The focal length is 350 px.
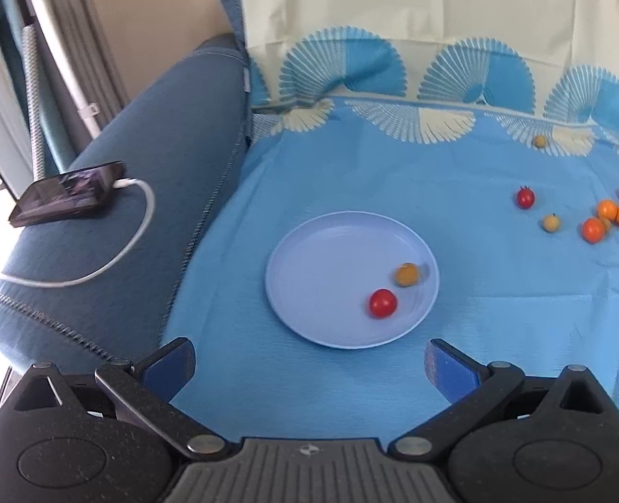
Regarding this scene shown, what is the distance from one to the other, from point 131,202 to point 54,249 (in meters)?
0.092

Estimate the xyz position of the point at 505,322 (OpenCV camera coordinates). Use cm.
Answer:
(21.5, 7.7, 33.9)

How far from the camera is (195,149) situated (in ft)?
1.460

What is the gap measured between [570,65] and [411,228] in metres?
0.555

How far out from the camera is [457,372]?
106 mm

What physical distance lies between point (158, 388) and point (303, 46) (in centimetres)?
64.2

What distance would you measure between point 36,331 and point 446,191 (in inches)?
20.62

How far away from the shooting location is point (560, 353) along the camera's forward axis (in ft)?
0.984

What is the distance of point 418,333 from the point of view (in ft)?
1.139

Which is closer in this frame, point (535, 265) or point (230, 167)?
point (535, 265)

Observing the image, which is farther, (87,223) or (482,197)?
(482,197)

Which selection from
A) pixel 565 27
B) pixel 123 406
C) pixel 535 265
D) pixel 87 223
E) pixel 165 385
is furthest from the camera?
pixel 565 27

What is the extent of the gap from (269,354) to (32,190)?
0.342 metres

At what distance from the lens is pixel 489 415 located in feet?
0.227

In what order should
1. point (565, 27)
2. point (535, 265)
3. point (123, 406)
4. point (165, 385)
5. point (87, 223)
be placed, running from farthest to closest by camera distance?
point (565, 27) → point (535, 265) → point (87, 223) → point (165, 385) → point (123, 406)

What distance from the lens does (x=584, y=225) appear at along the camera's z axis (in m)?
0.394

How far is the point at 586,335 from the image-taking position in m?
0.304

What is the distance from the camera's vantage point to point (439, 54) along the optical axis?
56.2 centimetres

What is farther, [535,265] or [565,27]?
[565,27]

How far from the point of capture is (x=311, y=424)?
29.6 cm

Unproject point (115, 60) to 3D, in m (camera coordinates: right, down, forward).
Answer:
(-0.565, -0.557, 0.801)

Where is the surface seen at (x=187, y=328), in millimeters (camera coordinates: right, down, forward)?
(-126, 79, 342)

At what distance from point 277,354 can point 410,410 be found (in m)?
0.142
